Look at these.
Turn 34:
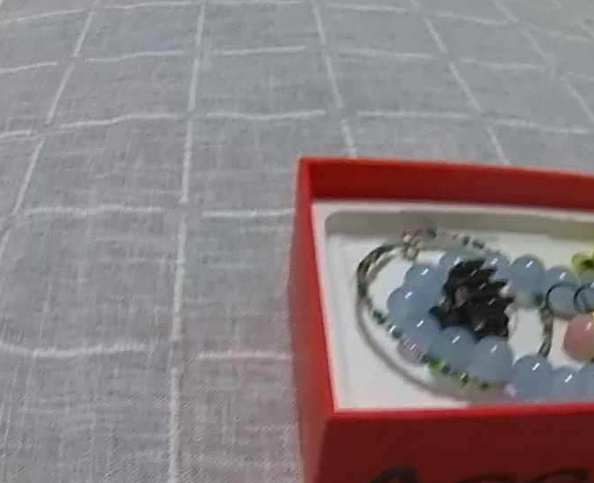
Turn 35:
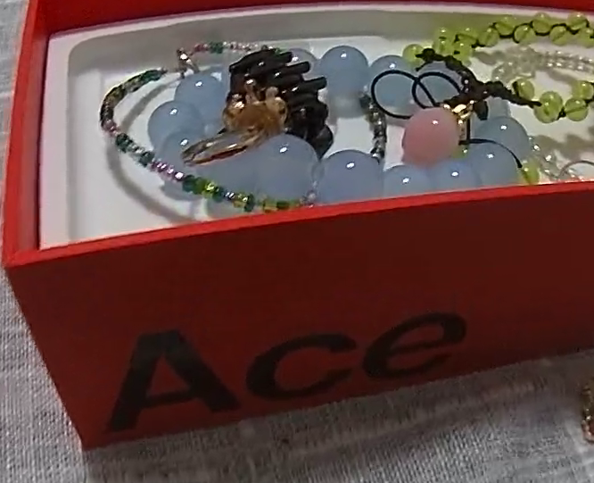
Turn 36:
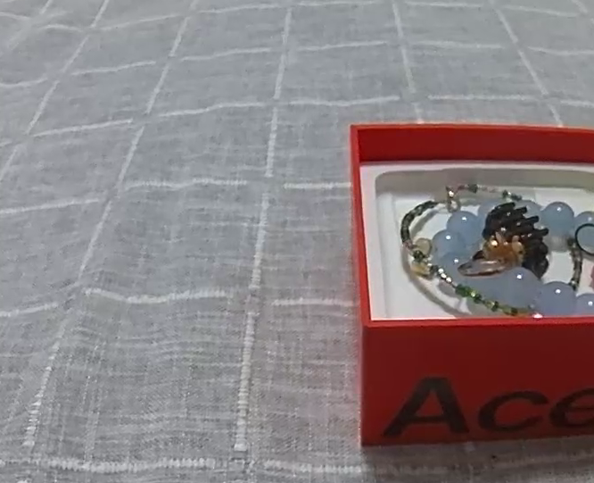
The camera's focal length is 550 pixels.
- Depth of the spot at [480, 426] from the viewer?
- I'd estimate 180 millimeters.
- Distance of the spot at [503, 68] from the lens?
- Somewhere near 360 millimeters.
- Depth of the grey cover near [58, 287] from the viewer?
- It's 243 millimeters away.
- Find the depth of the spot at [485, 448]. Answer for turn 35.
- 123 millimeters.
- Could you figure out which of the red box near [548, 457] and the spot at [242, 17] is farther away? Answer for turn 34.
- Farther: the spot at [242, 17]
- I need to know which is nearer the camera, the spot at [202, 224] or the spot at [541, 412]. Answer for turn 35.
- The spot at [202, 224], it seems.
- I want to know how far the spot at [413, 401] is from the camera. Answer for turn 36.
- It's about 174 millimeters away.
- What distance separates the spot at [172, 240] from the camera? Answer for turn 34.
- Its depth is about 238 millimeters.
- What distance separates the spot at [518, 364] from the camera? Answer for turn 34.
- The camera is 164 millimeters from the spot at [518, 364].
